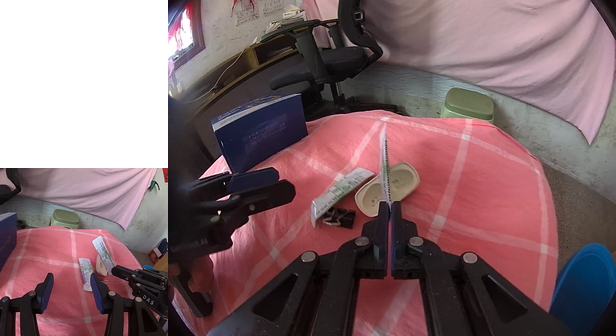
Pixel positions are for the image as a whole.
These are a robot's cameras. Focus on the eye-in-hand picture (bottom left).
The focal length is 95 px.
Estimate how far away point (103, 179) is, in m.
0.65
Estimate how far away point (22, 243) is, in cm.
17.8
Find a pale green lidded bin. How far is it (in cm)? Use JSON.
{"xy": [64, 221], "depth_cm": 73.3}
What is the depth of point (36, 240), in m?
0.19
